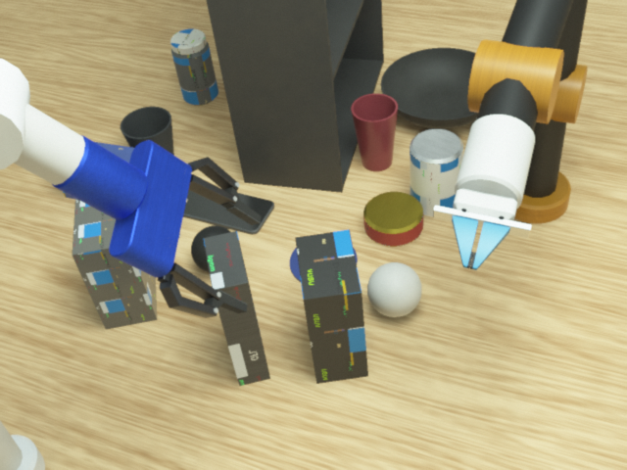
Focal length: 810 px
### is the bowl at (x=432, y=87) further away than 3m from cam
no

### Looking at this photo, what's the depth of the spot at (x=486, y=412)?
approx. 0.955m

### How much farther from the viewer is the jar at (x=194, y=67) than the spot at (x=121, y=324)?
approx. 0.274m

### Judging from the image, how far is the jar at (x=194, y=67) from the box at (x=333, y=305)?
approx. 0.630m

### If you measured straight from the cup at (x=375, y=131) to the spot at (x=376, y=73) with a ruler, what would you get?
approx. 0.271m

